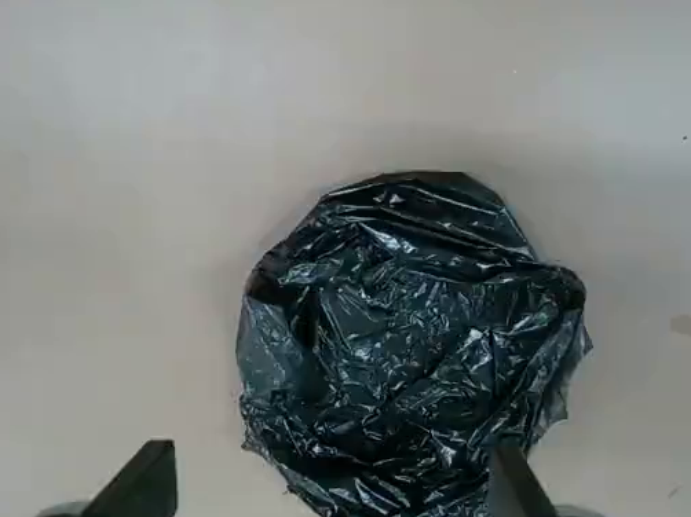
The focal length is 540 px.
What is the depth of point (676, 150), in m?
0.50
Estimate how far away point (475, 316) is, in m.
0.53
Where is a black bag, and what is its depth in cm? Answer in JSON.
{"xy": [409, 338], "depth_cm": 53.7}
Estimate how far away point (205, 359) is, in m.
0.55
